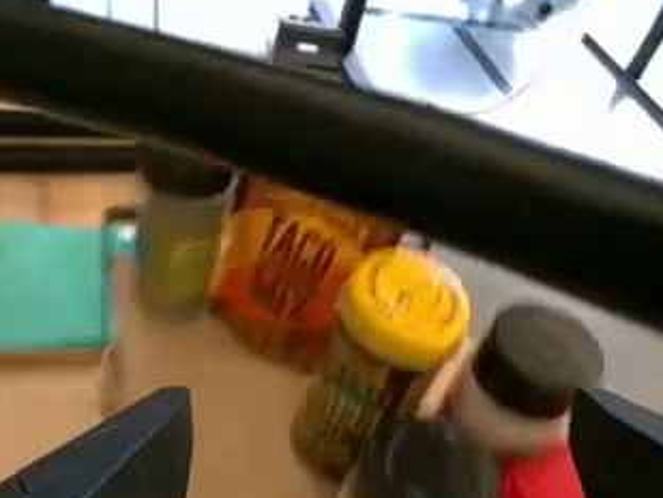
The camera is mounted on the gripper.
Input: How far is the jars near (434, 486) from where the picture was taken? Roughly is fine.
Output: roughly 21 centimeters
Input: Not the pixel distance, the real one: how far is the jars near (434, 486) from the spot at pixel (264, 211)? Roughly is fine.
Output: roughly 15 centimeters
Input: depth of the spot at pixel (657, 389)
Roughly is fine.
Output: roughly 184 centimeters
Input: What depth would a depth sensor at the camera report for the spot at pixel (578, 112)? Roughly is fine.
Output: roughly 281 centimeters
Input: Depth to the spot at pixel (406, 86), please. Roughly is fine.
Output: roughly 264 centimeters
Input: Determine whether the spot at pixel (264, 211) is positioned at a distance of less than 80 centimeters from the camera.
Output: yes
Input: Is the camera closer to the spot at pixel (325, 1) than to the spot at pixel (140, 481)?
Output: no
